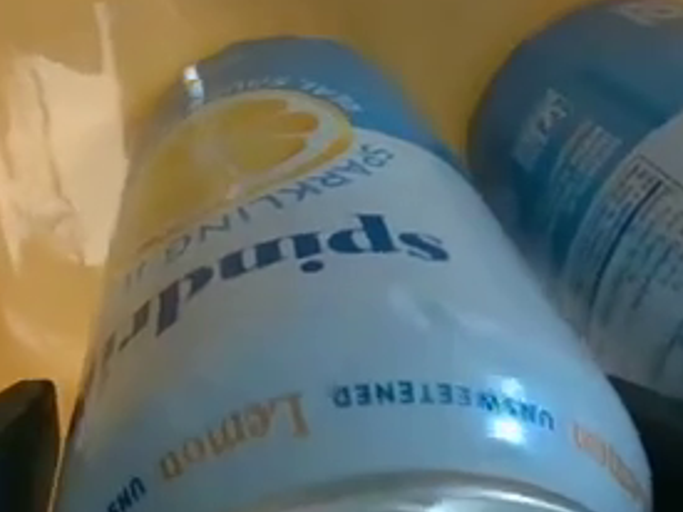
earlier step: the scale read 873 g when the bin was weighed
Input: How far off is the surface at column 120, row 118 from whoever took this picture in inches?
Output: 6.7 inches
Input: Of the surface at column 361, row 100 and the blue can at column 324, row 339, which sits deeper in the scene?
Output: the surface at column 361, row 100
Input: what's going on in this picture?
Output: a close-up of an upside-down lemon spindrift can between dark gripper fingers, with another blue and white can beside it on the right.
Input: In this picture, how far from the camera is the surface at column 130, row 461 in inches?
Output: 2.7 inches
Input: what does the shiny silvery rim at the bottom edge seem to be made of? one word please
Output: metal
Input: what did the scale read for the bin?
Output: 873 g
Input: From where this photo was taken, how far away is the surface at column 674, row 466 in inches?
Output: 3.5 inches
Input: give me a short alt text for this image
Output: two drink cans seen up close against a yellowish-tan background, the nearer one showing a lemon slice.
